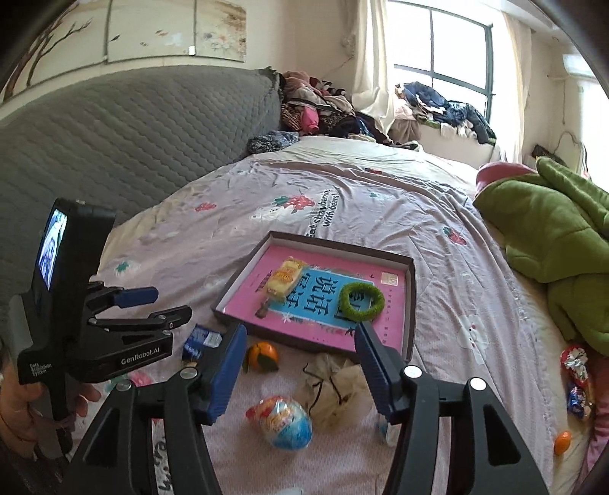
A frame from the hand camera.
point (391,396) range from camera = 6.7 cm
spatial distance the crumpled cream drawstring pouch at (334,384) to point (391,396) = 17.8 cm
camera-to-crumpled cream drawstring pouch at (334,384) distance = 22.6 cm
